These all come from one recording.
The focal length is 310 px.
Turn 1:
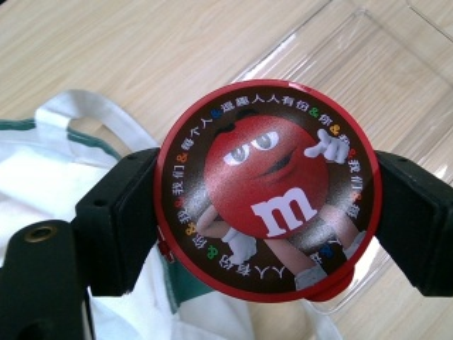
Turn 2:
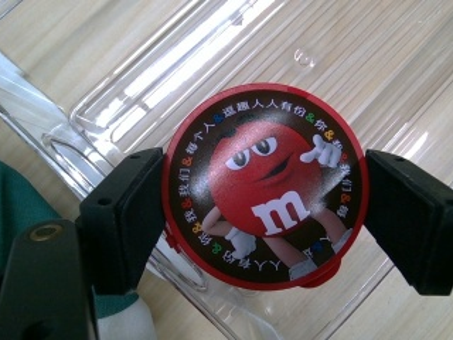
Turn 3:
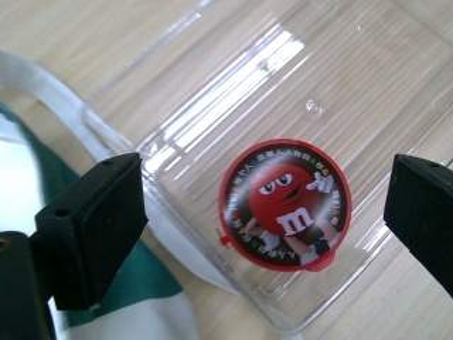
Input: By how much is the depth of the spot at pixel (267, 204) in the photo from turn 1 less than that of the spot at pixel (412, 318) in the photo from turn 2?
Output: 9.2 centimeters.
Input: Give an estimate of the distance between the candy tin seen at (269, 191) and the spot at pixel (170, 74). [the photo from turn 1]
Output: 25.9 centimeters.
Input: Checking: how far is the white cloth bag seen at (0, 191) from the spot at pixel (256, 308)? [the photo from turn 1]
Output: 23.1 centimeters.
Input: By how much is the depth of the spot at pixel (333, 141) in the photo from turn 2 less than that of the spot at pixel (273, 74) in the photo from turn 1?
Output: 22.0 centimeters.
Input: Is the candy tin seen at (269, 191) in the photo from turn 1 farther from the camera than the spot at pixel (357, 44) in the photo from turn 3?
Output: No.
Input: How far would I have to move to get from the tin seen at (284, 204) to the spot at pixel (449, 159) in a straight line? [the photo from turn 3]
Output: 16.7 centimeters.
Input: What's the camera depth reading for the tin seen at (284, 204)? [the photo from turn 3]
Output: 14.1 centimeters.
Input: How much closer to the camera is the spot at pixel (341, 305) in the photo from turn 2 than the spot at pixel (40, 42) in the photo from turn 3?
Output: 9.6 centimeters.
